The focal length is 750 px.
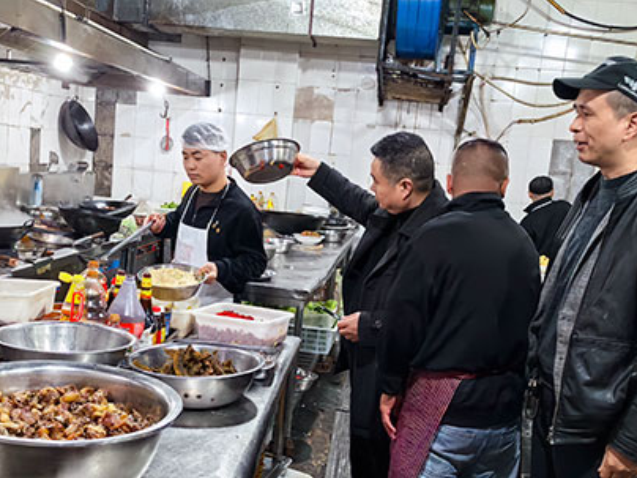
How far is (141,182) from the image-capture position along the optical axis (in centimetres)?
791

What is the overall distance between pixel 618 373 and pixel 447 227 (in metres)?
0.67

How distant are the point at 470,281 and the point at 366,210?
4.35ft

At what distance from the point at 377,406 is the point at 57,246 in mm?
2632

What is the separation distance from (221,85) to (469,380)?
5925 millimetres

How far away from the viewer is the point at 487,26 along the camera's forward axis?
726 centimetres

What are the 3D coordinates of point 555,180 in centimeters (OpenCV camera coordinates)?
(239, -58, 770)

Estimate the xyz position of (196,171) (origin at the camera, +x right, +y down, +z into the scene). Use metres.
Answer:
(-0.56, -0.31, 3.42)

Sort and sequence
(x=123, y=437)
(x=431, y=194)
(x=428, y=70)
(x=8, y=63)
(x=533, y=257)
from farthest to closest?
(x=428, y=70) > (x=8, y=63) > (x=431, y=194) > (x=533, y=257) > (x=123, y=437)

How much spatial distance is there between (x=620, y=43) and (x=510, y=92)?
1094 mm

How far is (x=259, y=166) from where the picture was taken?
3.51 m

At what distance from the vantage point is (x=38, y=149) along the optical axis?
662 cm

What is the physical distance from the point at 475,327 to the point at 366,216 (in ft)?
4.27

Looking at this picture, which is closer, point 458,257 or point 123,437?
point 123,437

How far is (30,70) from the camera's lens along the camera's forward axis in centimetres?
533

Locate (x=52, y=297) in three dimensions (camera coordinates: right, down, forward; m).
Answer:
(-0.91, 0.20, 2.51)

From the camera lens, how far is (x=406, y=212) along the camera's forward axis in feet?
9.88

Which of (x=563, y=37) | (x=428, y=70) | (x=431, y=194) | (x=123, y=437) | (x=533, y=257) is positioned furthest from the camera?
(x=563, y=37)

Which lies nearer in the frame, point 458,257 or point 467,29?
point 458,257

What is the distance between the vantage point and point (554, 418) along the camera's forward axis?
2179mm

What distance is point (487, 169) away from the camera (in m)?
2.52

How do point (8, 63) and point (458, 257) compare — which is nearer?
point (458, 257)

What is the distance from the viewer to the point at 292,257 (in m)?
5.13
